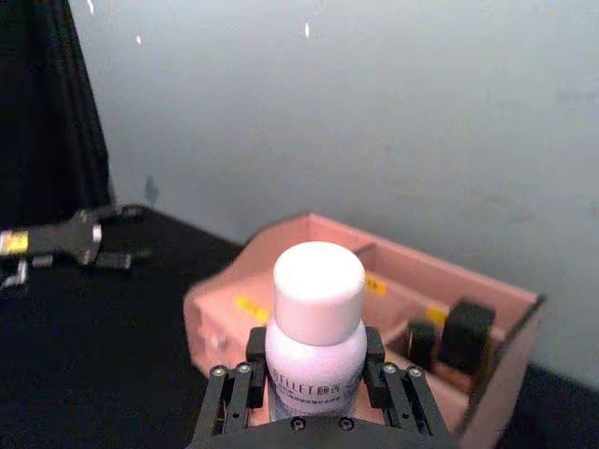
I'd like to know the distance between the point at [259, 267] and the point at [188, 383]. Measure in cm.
About 14.8 cm

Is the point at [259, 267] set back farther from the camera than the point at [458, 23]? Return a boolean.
True

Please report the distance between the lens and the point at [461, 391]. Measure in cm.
About 26.2 cm

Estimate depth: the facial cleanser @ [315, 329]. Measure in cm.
About 12.3 cm

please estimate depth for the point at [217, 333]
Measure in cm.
About 37.5 cm

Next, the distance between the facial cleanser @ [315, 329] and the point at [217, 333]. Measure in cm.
About 27.7 cm

